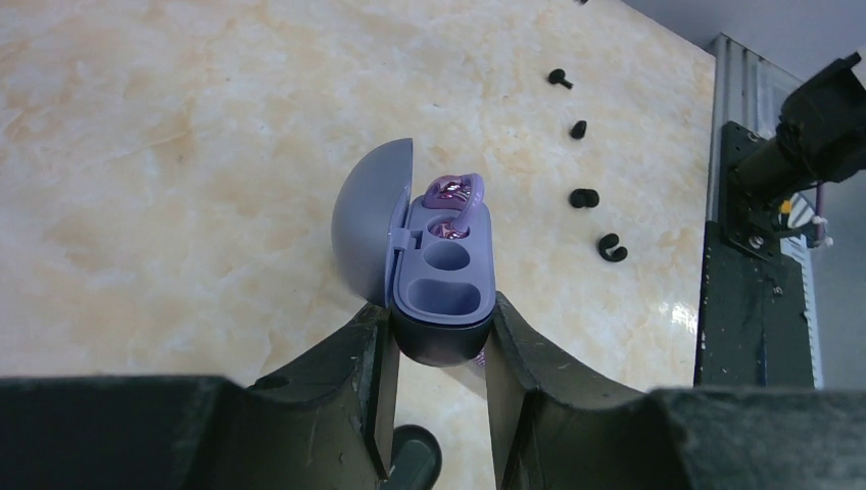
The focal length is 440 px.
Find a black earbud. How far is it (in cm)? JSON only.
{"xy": [609, 242], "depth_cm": 39.2}
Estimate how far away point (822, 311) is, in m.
0.447
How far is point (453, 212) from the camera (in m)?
0.138
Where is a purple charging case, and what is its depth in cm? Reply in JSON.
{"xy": [422, 275], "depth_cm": 11.5}
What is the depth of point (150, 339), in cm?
25.9
